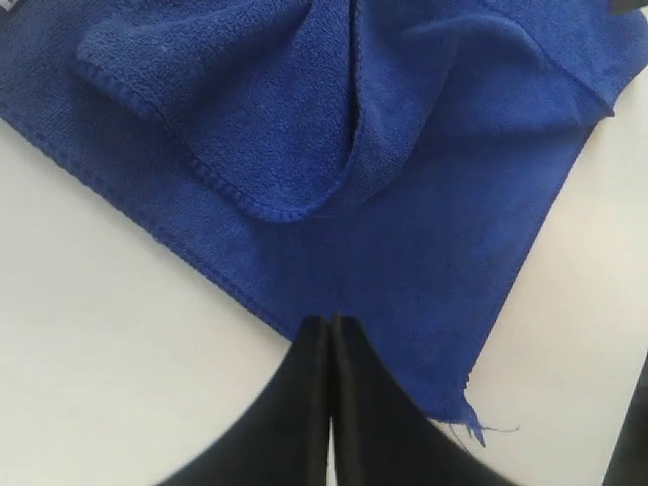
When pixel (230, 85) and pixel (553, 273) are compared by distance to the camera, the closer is pixel (230, 85).
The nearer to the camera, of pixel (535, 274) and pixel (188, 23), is pixel (188, 23).
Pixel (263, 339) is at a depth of 22.3 centimeters.
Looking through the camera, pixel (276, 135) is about 21.8 centimeters away.
